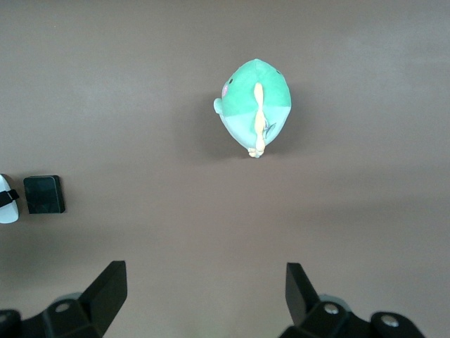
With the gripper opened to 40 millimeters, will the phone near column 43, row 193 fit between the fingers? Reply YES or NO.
NO
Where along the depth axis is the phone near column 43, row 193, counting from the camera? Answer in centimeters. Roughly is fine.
About 58 centimeters.
